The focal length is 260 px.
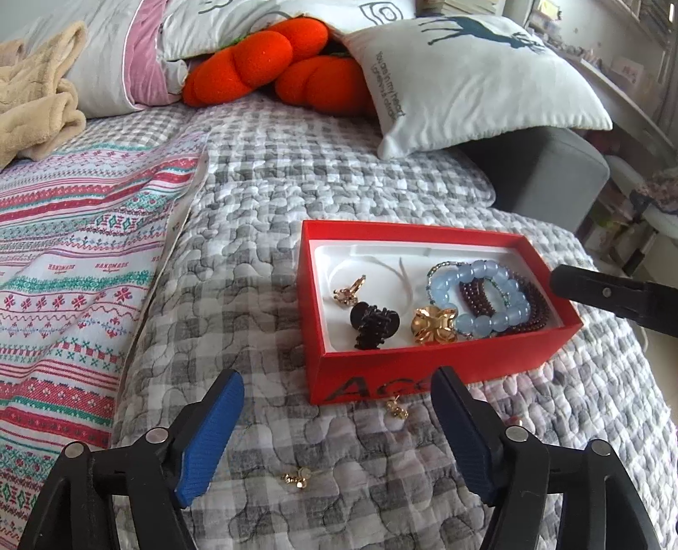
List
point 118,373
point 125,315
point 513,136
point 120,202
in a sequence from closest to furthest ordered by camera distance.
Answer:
1. point 118,373
2. point 125,315
3. point 120,202
4. point 513,136

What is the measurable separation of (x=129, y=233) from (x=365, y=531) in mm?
355

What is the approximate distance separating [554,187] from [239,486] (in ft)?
1.72

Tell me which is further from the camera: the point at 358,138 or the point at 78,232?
the point at 358,138

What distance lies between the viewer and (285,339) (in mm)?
192

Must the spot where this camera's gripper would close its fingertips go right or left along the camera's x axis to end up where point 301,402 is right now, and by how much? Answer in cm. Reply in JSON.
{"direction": "left", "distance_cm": 2.1}

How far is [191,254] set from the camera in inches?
9.34

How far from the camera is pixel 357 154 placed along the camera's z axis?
43.2cm

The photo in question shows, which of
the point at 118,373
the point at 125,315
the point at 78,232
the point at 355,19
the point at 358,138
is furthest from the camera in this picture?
the point at 355,19

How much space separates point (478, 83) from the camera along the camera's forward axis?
0.34 m

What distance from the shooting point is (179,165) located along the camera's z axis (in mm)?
345

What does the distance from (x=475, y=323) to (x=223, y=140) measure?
1.367 ft

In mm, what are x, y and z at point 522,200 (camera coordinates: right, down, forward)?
(277, -129, 404)

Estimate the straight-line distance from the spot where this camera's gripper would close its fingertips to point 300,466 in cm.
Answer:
6.2

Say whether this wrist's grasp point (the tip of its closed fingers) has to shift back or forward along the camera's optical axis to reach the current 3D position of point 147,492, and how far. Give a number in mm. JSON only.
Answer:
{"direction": "back", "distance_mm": 83}

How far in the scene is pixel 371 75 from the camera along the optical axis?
0.43 metres

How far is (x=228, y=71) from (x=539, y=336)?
0.67 meters

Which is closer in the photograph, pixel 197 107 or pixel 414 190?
pixel 414 190

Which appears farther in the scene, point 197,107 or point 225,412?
point 197,107

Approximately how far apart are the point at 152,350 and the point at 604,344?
0.40 m

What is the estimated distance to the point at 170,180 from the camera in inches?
13.15

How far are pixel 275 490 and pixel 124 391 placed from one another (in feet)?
0.45

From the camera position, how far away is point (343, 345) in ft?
0.52

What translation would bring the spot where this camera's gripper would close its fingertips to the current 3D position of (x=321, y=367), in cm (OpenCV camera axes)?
(-0.8, 0.1, 0.2)

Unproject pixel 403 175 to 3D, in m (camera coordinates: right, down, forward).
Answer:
(0.088, -0.152, 0.409)

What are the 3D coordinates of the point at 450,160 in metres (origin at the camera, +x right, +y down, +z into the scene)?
(0.189, -0.214, 0.480)

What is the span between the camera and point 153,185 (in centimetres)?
31.9
